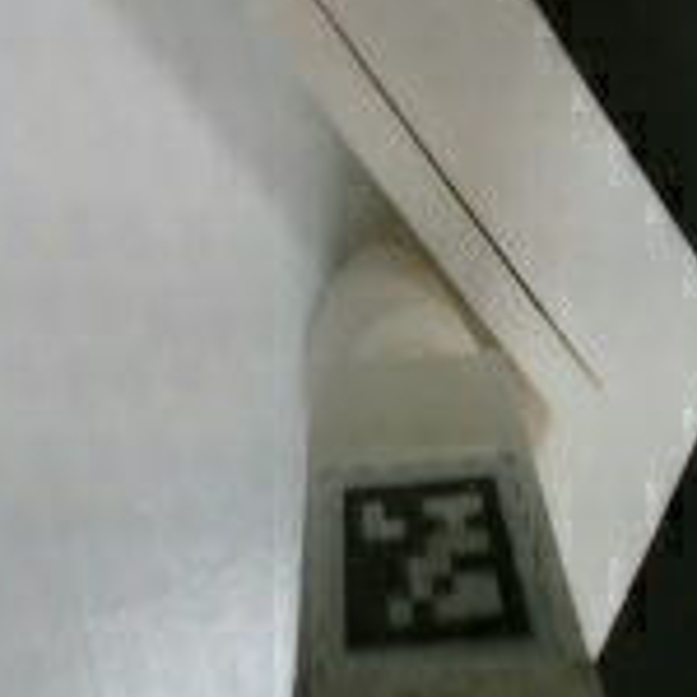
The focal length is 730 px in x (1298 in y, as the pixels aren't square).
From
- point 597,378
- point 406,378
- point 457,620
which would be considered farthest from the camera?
point 597,378

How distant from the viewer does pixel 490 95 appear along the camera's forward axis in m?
0.119

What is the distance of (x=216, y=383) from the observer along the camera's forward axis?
0.498 ft

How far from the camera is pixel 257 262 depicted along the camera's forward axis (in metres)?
0.149

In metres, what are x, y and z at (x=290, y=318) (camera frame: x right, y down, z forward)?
(-0.012, -0.003, 0.152)

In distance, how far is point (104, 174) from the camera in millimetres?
142

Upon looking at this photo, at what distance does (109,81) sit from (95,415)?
0.122 feet

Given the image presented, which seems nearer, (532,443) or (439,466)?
(439,466)

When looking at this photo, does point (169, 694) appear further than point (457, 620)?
Yes

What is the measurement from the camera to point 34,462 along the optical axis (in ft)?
0.491

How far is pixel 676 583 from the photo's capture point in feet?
0.578

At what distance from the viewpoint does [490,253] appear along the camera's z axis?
124 millimetres

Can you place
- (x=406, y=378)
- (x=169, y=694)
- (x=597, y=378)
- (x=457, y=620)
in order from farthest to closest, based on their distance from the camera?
(x=169, y=694) > (x=597, y=378) > (x=406, y=378) > (x=457, y=620)

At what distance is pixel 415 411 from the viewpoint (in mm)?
97

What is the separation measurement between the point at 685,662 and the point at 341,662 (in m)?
0.142

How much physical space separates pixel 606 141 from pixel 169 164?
8.0 centimetres

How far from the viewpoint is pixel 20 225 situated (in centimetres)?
14.1

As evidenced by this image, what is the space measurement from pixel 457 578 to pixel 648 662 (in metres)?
0.124

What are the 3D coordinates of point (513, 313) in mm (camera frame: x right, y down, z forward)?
(29, -3, 127)

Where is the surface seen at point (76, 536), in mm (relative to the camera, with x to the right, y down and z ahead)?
(-55, 22, 153)

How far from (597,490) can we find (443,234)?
1.64 inches

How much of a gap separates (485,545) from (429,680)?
1.5cm
